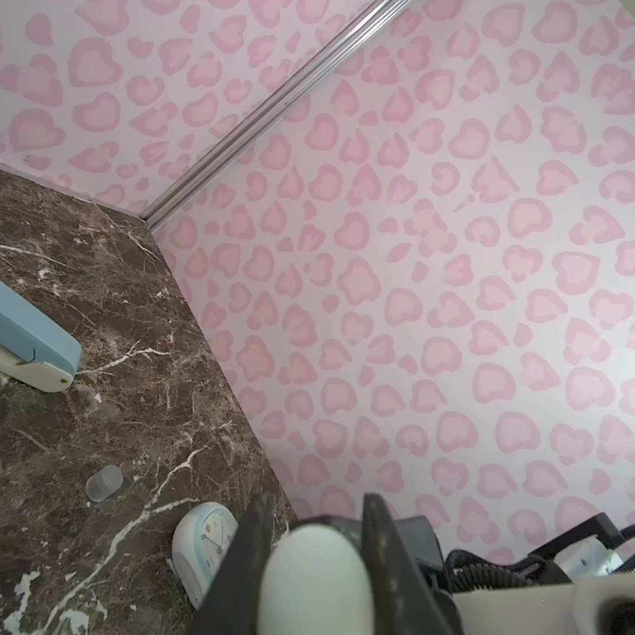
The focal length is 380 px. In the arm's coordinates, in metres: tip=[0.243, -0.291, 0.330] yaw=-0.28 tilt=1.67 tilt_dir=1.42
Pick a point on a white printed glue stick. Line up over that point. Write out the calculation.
White printed glue stick: pixel (315, 583)
Spot straight below the gripper: left of the image
Offset right in the image: about -0.006 m, after correcting for the viewing angle (in raw pixels, the point is right of the landing spot)
Offset up in the image: about -0.023 m
Image right, in the arm's axes = (cos(yaw), sin(yaw)) = (cos(-0.28), sin(-0.28)) = (0.961, -0.276)
Image up, in the arm's axes = (-sin(yaw), cos(yaw)) = (0.276, 0.961)
Move = offset right * image right + offset up * image up = -0.006 * (0.961, -0.276) + (-0.023) * (0.276, 0.961) = (-0.012, -0.020) m
New position = tip + move = (0.243, -0.291) + (-0.012, -0.020) = (0.231, -0.311) m
Distance to move = sqrt((-0.012)^2 + (-0.020)^2) = 0.023 m
Lined up before moving (within 0.02 m)? 0.023 >= 0.02, so no
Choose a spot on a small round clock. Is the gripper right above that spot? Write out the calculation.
Small round clock: pixel (203, 547)
Spot straight below the gripper: left of the image
Offset right in the image: about 0.166 m
Offset up in the image: about 0.253 m
Image right, in the arm's axes = (cos(yaw), sin(yaw)) = (cos(-0.28), sin(-0.28)) = (0.961, -0.276)
Image up, in the arm's axes = (-sin(yaw), cos(yaw)) = (0.276, 0.961)
Move = offset right * image right + offset up * image up = 0.166 * (0.961, -0.276) + 0.253 * (0.276, 0.961) = (0.229, 0.197) m
New position = tip + move = (0.243, -0.291) + (0.229, 0.197) = (0.472, -0.094) m
Distance to move = sqrt(0.229^2 + 0.197^2) = 0.302 m
Lined up (within 0.02 m)? 0.302 >= 0.02, so no
